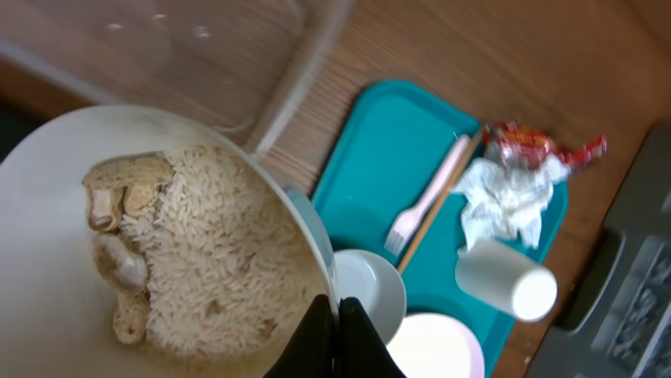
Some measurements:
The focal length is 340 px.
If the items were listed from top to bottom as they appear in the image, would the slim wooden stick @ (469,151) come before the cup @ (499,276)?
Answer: yes
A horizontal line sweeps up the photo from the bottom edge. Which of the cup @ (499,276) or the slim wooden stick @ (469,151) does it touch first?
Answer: the cup
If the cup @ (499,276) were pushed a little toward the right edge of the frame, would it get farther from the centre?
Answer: yes
